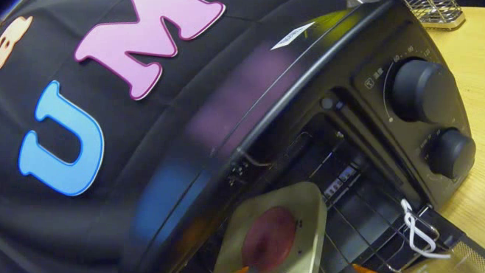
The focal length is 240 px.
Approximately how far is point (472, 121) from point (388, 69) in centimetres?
20.6

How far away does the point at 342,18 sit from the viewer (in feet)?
0.339

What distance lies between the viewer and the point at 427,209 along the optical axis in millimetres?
137

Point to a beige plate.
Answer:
[300, 215]

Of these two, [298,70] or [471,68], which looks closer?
[298,70]

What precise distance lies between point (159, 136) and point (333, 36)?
615mm

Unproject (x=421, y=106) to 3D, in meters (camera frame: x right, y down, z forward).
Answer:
(0.079, -0.019, 0.087)

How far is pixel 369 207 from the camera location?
0.188m

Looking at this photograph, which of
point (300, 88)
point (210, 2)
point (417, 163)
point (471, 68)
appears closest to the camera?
point (300, 88)

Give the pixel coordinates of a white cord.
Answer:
[418, 234]

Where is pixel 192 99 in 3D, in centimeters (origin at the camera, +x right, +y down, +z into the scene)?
(-13.8, -11.4, 63.9)

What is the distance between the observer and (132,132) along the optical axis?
2.060 ft

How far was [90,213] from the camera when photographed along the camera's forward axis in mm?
623

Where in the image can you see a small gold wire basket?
[433, 5]

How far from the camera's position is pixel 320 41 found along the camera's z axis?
3.96 inches

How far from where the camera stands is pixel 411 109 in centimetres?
9.2

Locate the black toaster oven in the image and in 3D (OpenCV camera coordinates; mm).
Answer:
(259,97), at (7, -20, 107)

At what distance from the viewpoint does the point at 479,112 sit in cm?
17.5

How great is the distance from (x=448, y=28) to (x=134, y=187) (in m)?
0.878

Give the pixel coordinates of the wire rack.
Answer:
(366, 223)

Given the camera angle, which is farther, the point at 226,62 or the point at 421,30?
the point at 226,62

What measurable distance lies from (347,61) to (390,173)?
82 mm
